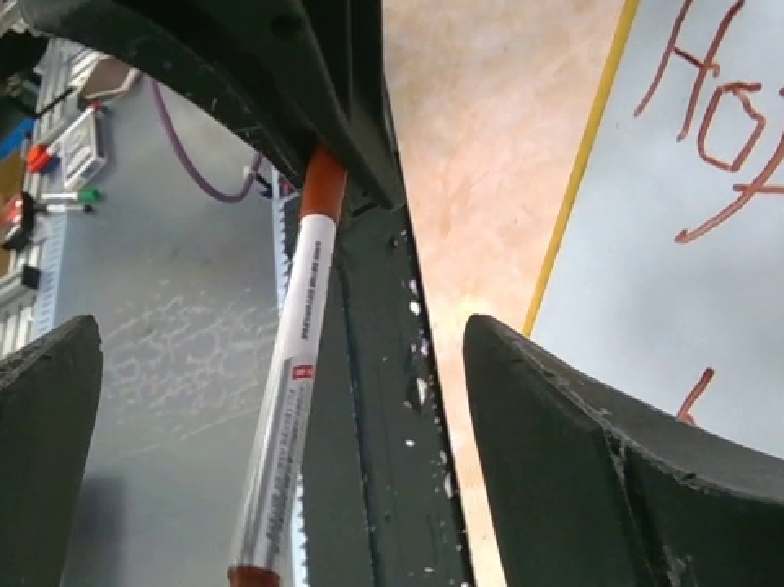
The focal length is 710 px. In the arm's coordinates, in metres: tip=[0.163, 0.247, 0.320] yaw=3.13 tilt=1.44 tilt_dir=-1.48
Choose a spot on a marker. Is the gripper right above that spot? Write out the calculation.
Marker: at (281, 429)
Spot straight below the gripper: (325, 349)
Offset right in the picture: about -0.006 m
Offset up in the picture: about -0.019 m
Picture right, in the arm's axes = (cos(yaw), sin(yaw)) = (cos(3.13), sin(3.13)) = (-1.000, 0.012)
Picture up, in the arm's axes = (-sin(yaw), cos(yaw)) = (-0.012, -1.000)
Move = offset right * picture right + offset up * picture up = -0.006 * (-1.000, 0.012) + (-0.019) * (-0.012, -1.000) = (0.006, 0.019) m
New position = tip + move = (0.163, 0.247) + (0.006, 0.019) = (0.169, 0.266) m
Distance to move = sqrt(0.006^2 + 0.019^2) = 0.01992 m
Lined up (within 0.02 m)? 0.01992 < 0.02, so yes
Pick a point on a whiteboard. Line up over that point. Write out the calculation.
Whiteboard: at (766, 292)
Spot straight below the gripper: (325, 349)
Offset right in the picture: about 0.082 m
Offset up in the picture: about 0.044 m
Picture right, in the arm's axes = (cos(yaw), sin(yaw)) = (cos(3.13), sin(3.13)) = (-1.000, 0.012)
Picture up, in the arm's axes = (-sin(yaw), cos(yaw)) = (-0.012, -1.000)
Move = offset right * picture right + offset up * picture up = 0.082 * (-1.000, 0.012) + 0.044 * (-0.012, -1.000) = (-0.083, -0.043) m
New position = tip + move = (0.163, 0.247) + (-0.083, -0.043) = (0.080, 0.204) m
Distance to move = sqrt((-0.083)^2 + (-0.043)^2) = 0.093 m
Lined up already (within 0.02 m)? 0.093 >= 0.02, so no
